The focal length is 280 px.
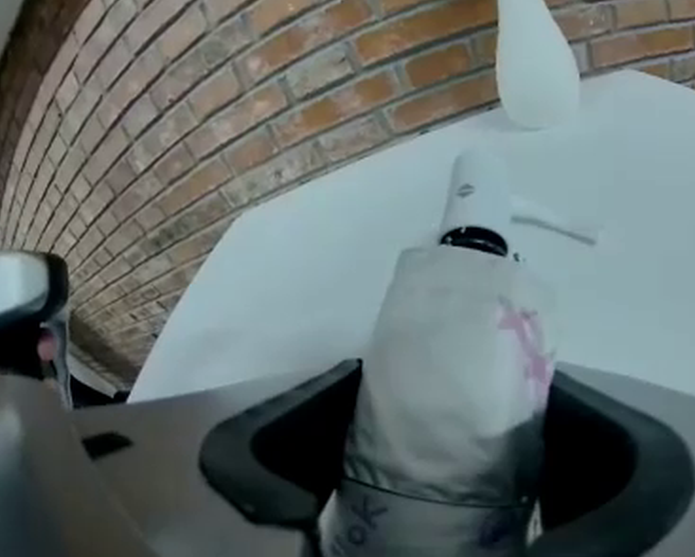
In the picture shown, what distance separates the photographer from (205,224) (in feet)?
2.119

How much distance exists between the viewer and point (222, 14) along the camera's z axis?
0.333 meters

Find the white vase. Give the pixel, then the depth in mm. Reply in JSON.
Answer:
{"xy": [533, 48], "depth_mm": 188}

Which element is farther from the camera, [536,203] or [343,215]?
[343,215]

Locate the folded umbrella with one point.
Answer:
[451, 359]

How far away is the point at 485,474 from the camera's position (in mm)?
63

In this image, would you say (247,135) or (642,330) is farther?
(247,135)

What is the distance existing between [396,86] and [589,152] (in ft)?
0.972

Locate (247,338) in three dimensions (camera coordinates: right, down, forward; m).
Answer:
(-0.102, 0.061, 0.307)

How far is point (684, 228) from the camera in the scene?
99mm

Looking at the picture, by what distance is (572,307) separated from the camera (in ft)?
0.437

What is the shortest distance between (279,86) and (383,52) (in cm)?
17.3

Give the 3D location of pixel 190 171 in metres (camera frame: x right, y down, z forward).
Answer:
(-0.323, -0.194, 0.553)

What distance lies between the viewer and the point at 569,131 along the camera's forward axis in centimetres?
21.8

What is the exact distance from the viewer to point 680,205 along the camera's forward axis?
0.346 ft

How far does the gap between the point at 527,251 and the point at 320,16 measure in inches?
16.30

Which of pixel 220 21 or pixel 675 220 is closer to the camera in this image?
pixel 675 220

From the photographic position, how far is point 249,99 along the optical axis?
42.6 centimetres

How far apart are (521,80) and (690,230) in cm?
23.4
